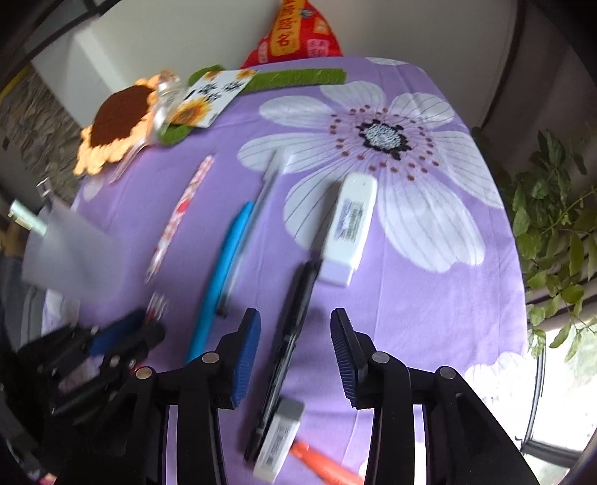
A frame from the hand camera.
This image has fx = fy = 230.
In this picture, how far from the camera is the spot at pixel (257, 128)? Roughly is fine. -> Around 0.21 m.
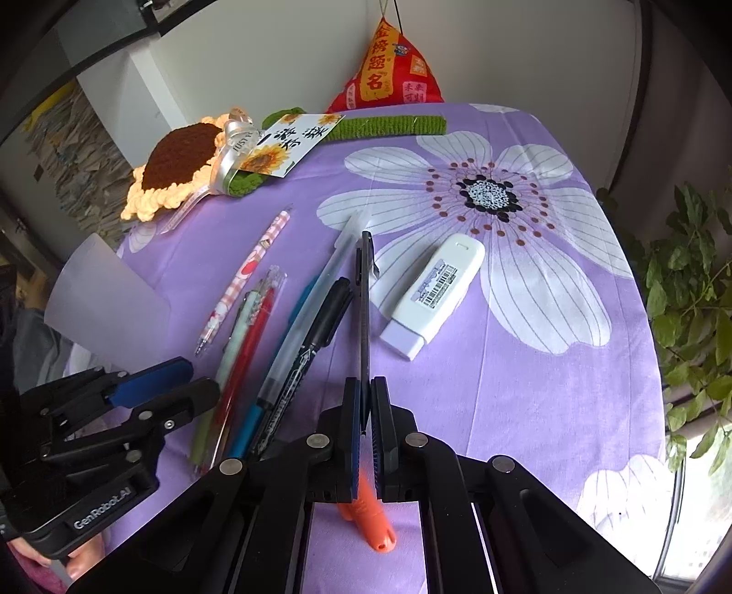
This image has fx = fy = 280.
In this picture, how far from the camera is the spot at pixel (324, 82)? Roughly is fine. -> Around 0.42 m.
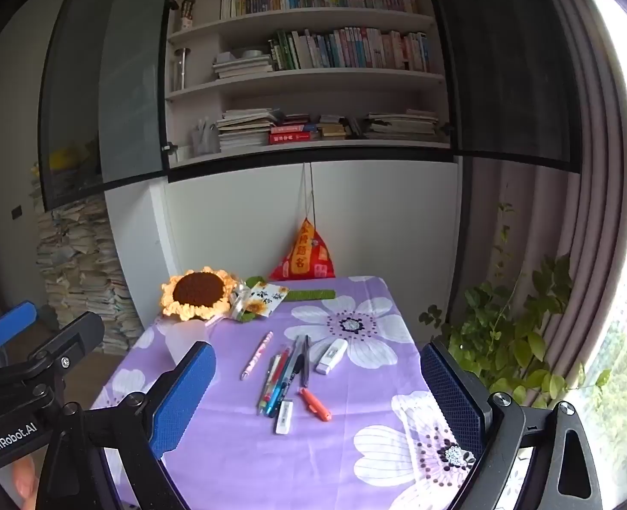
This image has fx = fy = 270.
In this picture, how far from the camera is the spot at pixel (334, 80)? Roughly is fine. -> Around 0.82 m.
